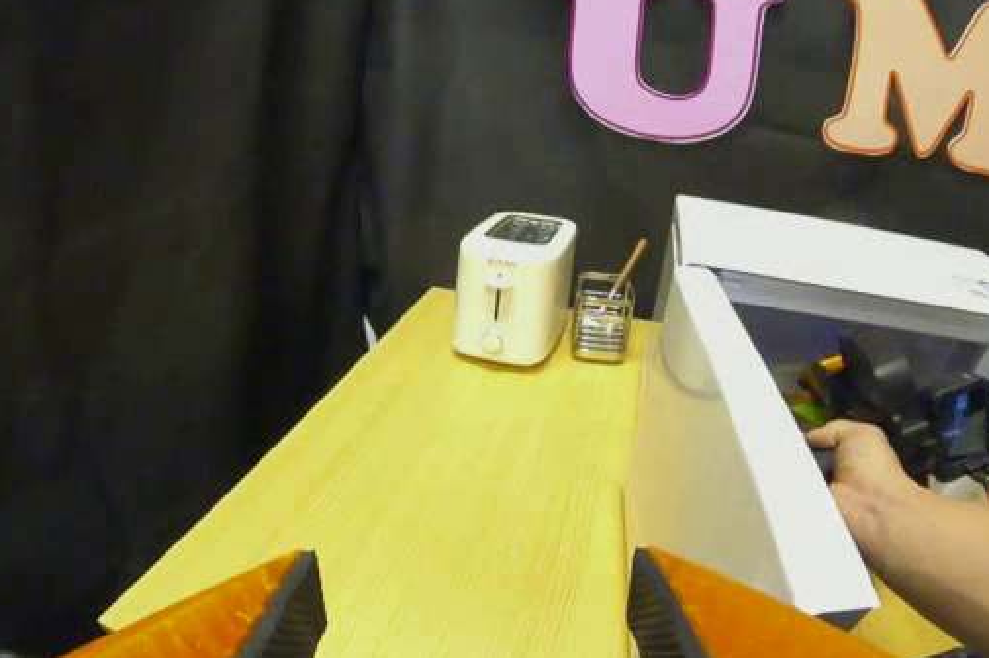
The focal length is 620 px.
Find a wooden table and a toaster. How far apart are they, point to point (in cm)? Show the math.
Wooden table: pixel (423, 531), depth ≈ 45.5 cm
Toaster: pixel (512, 286), depth ≈ 68.0 cm
Difference across the image ≈ 23.1 cm
Depth difference = 68.0 − 45.5 = 22.5 cm
Straight-line distance = √(difference across the image² + depth difference²) = √(23.1² + 22.5²) = 32.2 cm
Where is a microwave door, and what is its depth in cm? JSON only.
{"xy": [737, 453], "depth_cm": 24.2}
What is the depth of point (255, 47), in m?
0.632
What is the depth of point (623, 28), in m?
0.774
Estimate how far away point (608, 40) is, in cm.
78.6
